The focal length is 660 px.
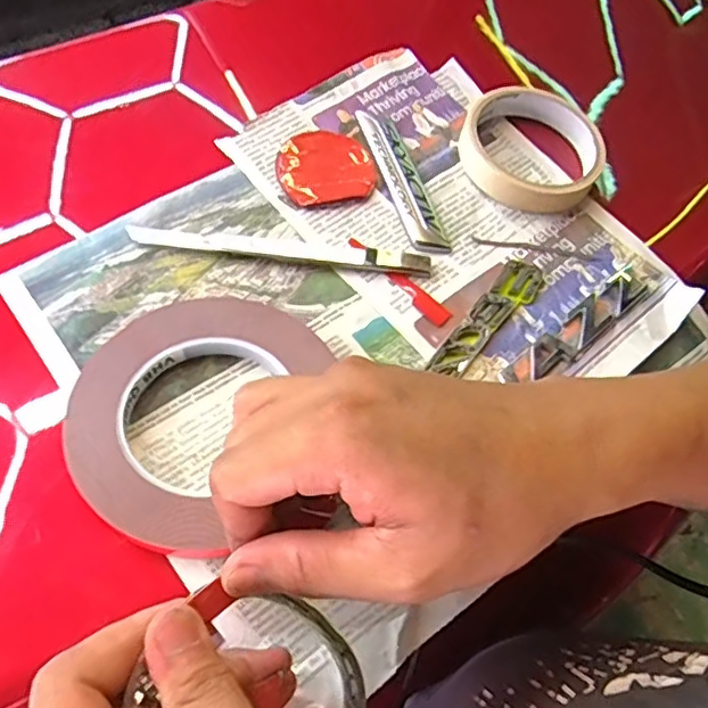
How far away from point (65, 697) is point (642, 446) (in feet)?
0.67

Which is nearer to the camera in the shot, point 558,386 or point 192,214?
point 558,386

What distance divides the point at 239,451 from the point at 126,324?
0.479 feet

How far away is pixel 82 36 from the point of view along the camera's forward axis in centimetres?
43.2

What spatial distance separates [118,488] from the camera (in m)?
0.29

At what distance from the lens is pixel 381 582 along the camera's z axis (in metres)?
0.22

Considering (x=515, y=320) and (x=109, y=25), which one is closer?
(x=515, y=320)

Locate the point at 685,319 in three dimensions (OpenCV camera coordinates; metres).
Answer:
(0.190, -0.020, 0.376)

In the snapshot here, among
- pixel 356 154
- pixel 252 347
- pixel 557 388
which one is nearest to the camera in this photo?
pixel 557 388

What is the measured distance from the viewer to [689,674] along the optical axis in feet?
0.92

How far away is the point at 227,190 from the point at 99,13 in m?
0.17

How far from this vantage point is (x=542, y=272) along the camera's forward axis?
1.242ft

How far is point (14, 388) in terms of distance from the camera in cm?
31.8

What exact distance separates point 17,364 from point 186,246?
0.340ft

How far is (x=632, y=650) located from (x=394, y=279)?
22.7 cm

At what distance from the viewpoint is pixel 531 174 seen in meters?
0.42

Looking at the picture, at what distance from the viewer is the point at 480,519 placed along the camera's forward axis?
213mm

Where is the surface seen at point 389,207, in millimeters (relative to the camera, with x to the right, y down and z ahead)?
(21, -86, 394)

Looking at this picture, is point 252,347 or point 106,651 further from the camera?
point 252,347

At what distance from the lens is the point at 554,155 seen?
0.44 meters

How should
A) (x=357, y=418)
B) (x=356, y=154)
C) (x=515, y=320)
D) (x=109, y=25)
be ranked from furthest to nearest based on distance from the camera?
(x=109, y=25) → (x=356, y=154) → (x=515, y=320) → (x=357, y=418)

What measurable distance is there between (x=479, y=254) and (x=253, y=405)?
18.3 centimetres

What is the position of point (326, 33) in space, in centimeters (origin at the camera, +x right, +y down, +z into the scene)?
(-2.0, -23.3, 49.0)
